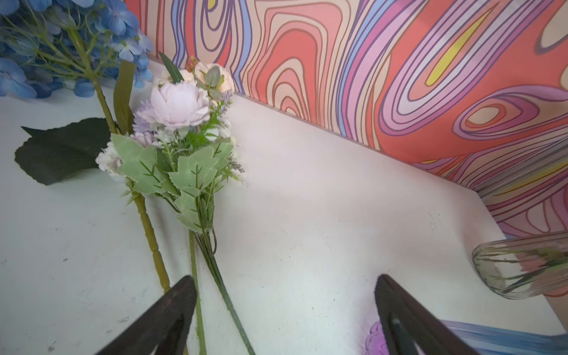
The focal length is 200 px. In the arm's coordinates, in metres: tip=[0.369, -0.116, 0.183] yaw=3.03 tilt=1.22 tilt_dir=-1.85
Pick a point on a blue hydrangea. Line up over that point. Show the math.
Blue hydrangea: pixel (61, 37)
Spot straight below the gripper: (218, 330)
Gap right in the picture ≈ -0.267 m
Gap up in the picture ≈ 0.271 m
Picture right, in the arm's axes = (cos(yaw), sin(yaw)) = (cos(3.03), sin(3.03)) = (-0.994, 0.111)
Picture up, in the arm's axes = (-sin(yaw), cos(yaw)) = (-0.111, -0.994)
Move = gap right · picture right + gap up · picture up = -0.267 · (-0.994, 0.111) + 0.271 · (-0.111, -0.994) = (0.235, -0.299) m
Target = tip + move = (0.369, -0.116) + (0.235, -0.299) = (0.604, -0.415) m
Length of the move = √(0.235² + (-0.299)²) = 0.380 m
Lined up before the move (within 0.02 m)? 0.380 ≥ 0.02, so no
